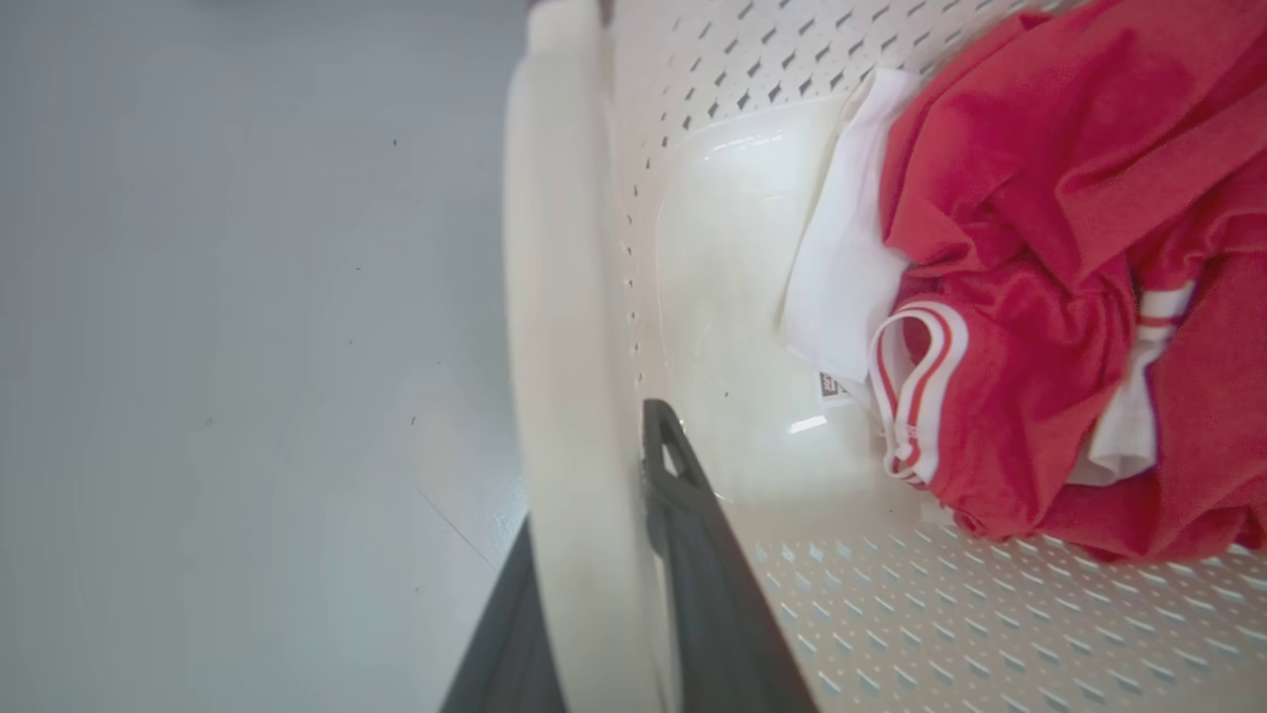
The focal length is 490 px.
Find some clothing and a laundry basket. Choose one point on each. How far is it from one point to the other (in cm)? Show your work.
Clothing: at (846, 270), depth ≈ 19.5 cm
Laundry basket: at (675, 110), depth ≈ 16.7 cm
Offset in the image plane ≈ 8.8 cm
Depth offset = 19.5 - 16.7 = 2.8 cm
Distance = sqrt(offset in the image plane^2 + depth offset^2) = sqrt(8.8^2 + 2.8^2) = 9.2 cm
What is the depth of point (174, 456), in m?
0.203
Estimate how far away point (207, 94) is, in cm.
18.3
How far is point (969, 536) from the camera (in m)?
0.198
